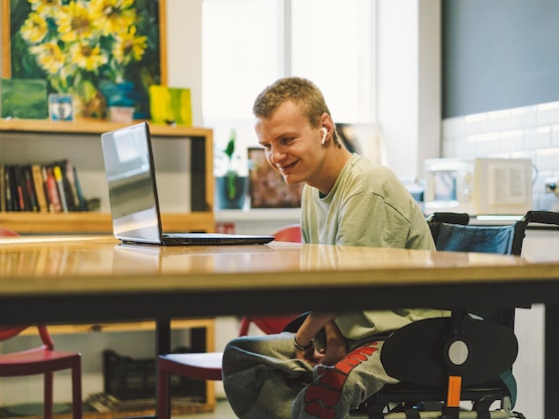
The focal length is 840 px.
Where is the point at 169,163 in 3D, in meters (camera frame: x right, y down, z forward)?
(-0.60, -0.25, 4.56)

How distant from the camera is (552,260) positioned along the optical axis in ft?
4.01

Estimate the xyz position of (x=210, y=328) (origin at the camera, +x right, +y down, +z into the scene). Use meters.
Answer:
(-0.35, 0.60, 4.28)

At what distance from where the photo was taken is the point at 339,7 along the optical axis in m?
5.21

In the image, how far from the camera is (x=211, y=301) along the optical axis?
102 centimetres

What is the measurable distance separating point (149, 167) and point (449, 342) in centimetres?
76

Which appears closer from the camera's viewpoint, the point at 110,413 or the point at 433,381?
the point at 433,381

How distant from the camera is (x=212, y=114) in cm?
490

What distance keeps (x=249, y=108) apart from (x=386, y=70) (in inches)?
35.0

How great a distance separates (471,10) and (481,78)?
0.41 meters

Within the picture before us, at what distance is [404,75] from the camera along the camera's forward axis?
5013 mm

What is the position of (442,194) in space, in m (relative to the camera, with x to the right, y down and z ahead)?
(0.78, -0.07, 4.02)

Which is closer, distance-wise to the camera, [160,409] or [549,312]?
[549,312]

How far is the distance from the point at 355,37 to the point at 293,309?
14.5 feet

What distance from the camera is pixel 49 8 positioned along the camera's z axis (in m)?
4.22

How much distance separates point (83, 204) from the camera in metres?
4.20

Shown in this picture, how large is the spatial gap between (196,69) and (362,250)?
10.1 feet

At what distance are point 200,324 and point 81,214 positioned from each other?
32.3 inches

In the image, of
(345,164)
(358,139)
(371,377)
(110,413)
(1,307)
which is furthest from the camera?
(358,139)

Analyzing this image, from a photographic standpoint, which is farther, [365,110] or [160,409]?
[365,110]

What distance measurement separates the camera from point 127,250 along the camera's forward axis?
1705mm

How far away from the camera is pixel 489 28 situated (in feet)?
14.8

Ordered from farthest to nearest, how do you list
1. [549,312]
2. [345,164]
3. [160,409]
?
[160,409]
[345,164]
[549,312]
